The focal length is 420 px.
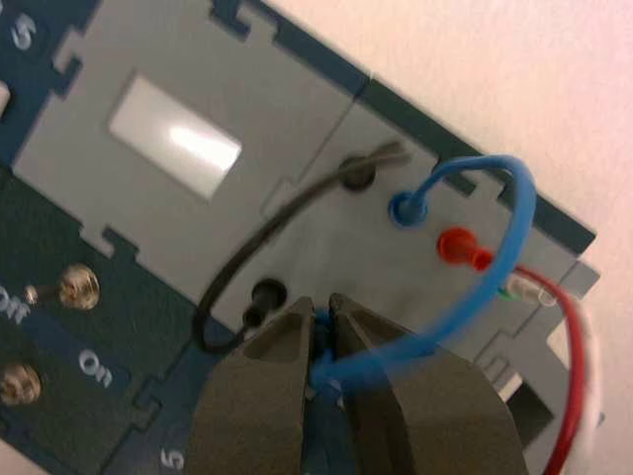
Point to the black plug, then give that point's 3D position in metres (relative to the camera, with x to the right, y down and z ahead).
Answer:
(264, 295), at (-0.020, 0.022, 0.160)

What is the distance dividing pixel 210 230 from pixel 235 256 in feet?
0.05

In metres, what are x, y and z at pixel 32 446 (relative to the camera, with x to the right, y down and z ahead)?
(-0.127, 0.094, 0.181)

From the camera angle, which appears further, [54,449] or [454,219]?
[54,449]

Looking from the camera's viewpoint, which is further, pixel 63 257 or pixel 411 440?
pixel 63 257

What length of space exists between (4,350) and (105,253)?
66mm

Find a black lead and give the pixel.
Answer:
(232, 265)

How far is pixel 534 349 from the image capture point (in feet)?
0.53

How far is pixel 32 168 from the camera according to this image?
6.27 inches

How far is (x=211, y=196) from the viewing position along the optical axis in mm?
157

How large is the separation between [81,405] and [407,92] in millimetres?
183

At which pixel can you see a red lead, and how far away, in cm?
[461, 248], 15.3 cm

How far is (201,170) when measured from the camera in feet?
0.51

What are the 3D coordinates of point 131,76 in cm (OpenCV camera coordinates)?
(-6.9, -6.0, 15.2)

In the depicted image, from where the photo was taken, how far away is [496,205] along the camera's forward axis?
0.499 feet

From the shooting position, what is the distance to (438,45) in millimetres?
146

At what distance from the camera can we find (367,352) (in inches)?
3.70

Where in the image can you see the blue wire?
(513, 226)

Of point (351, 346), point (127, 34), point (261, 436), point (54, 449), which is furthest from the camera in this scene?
point (54, 449)

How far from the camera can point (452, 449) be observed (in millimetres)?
71

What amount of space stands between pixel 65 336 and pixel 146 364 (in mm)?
37
